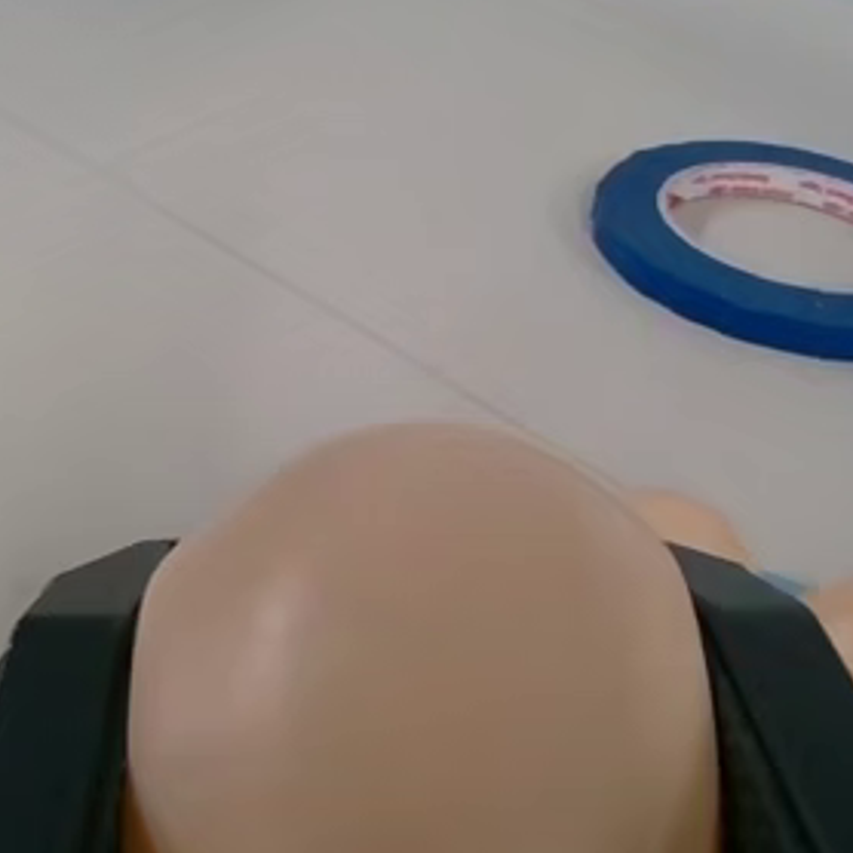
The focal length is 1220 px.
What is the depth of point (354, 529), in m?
0.071
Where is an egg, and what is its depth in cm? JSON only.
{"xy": [421, 799], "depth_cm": 6.3}
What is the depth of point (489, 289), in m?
0.340
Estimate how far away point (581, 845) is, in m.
0.063
